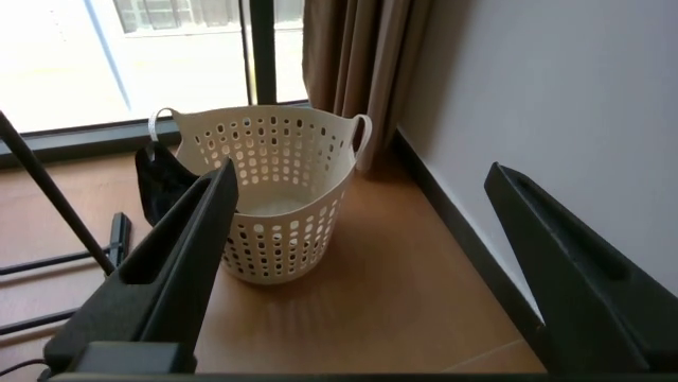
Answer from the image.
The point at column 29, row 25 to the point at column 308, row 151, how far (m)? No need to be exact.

0.93

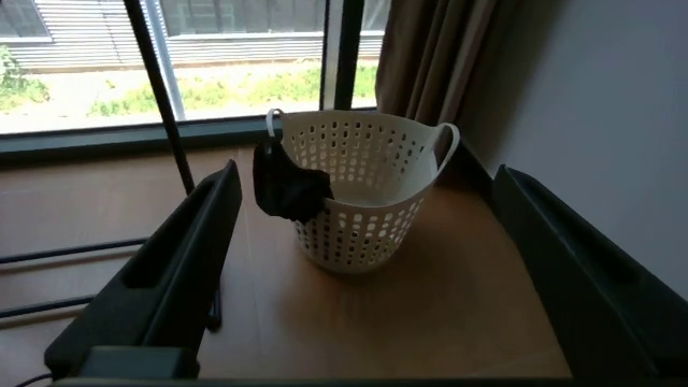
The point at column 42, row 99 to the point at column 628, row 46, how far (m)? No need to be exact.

1.79

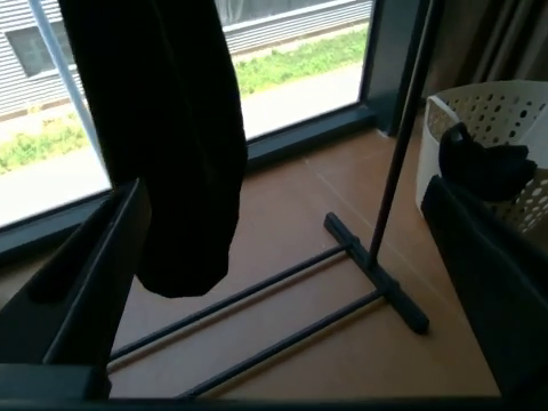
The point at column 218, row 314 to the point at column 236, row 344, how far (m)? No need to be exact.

0.10

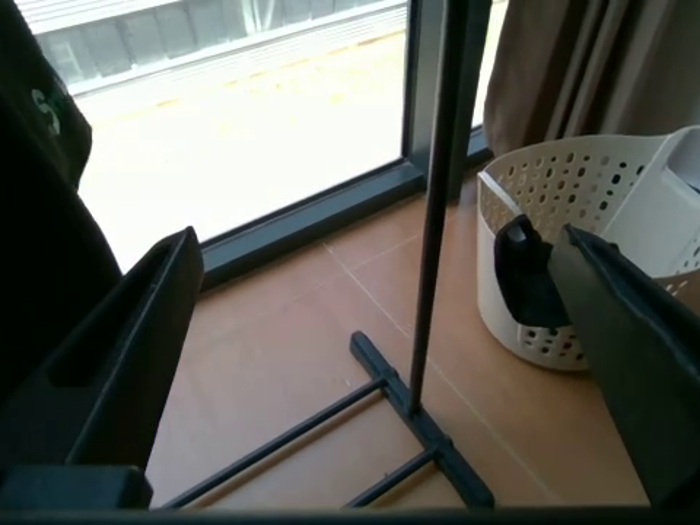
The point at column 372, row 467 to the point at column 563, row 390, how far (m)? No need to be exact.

0.43

